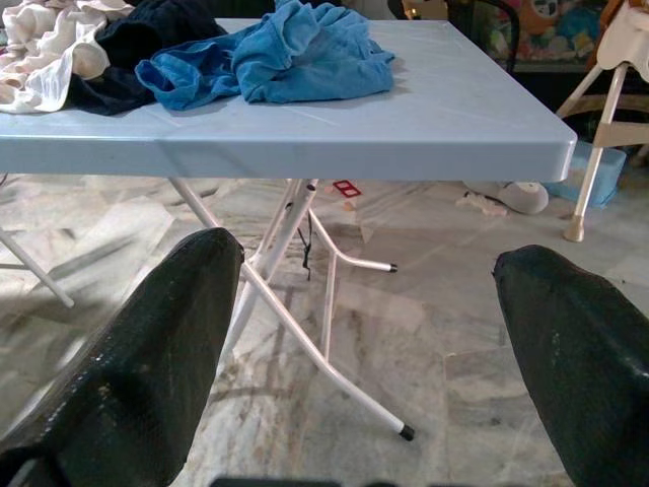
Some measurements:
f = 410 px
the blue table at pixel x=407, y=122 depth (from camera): 38.9 centimetres.
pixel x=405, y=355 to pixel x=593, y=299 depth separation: 101.0 centimetres.
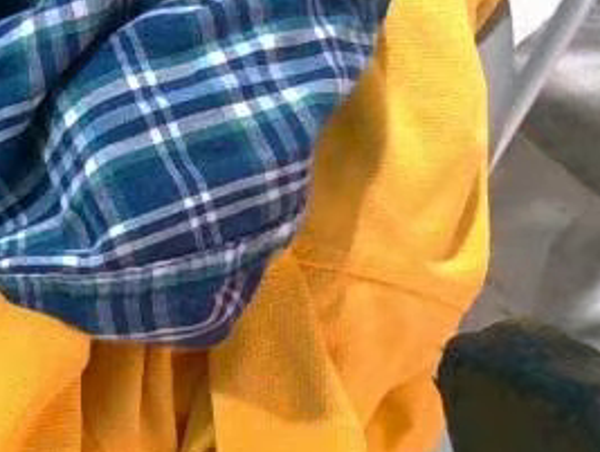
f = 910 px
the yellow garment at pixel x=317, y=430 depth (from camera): 20.4 centimetres.
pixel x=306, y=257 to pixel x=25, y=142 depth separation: 4.8 centimetres.
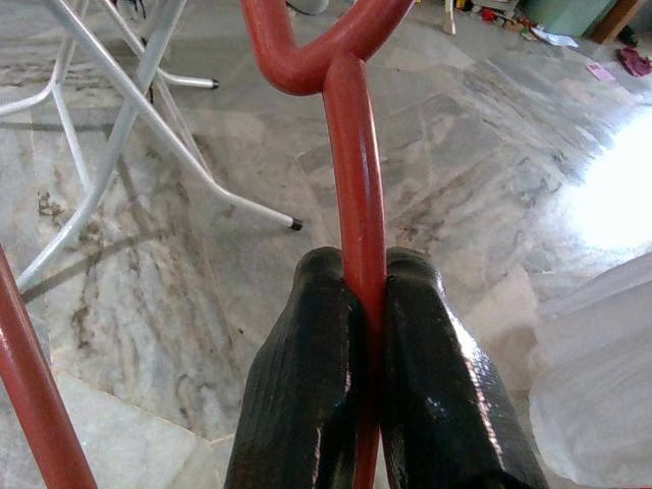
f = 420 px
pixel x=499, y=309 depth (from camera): 104.6 centimetres.
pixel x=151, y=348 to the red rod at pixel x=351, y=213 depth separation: 71.6 centimetres.
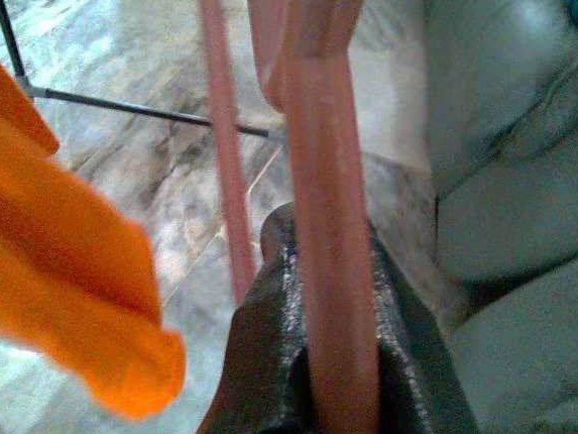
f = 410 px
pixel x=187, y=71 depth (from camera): 95.0 centimetres.
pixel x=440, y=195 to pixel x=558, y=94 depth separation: 32.3 centimetres.
